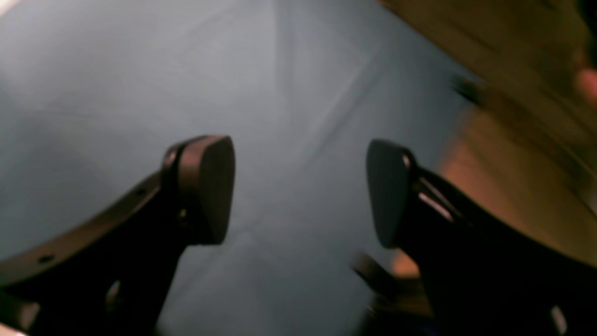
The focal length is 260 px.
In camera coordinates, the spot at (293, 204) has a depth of 0.33 meters.
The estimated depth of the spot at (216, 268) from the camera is 0.27 meters.
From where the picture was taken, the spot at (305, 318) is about 0.28 meters away.
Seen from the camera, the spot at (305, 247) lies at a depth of 0.31 meters.
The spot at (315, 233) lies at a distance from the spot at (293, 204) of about 0.05 meters.
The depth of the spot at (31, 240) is 0.23 meters.
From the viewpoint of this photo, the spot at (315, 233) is 0.32 meters away.
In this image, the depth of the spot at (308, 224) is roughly 0.32 meters.
